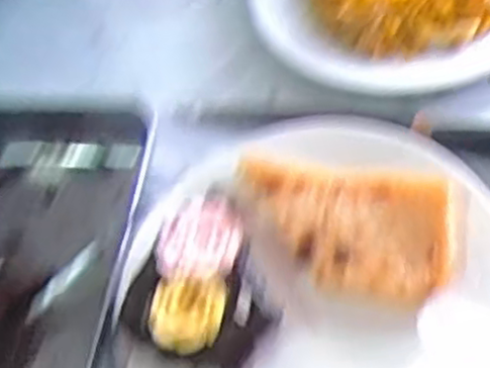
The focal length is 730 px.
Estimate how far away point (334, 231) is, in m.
0.464
